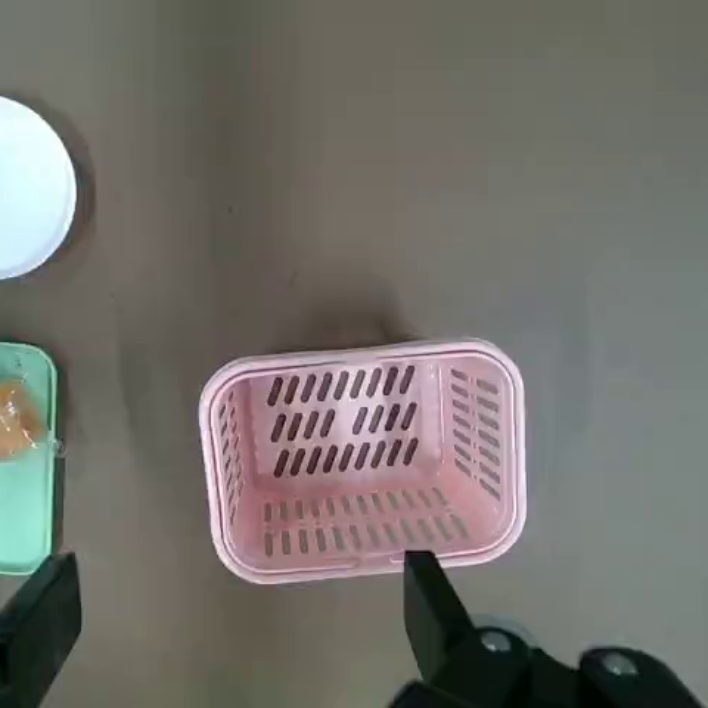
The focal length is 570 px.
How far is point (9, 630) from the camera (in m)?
0.11
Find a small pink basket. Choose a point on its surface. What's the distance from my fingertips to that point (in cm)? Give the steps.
Where the fingertips would meet: pixel (246, 556), depth ≈ 15.6 cm
Small pink basket: pixel (350, 457), depth ≈ 64.4 cm
Forward = object depth − fingertip depth = 64.4 − 15.6 = 48.8 cm
Right of the fingertips ≈ 9.0 cm
Down from the fingertips ≈ 6.0 cm
Total distance = √(forward² + right² + down²) = √(48.8² + 9.0² + 6.0²) = 50.0 cm
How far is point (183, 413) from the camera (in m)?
0.63
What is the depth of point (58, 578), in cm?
12.8
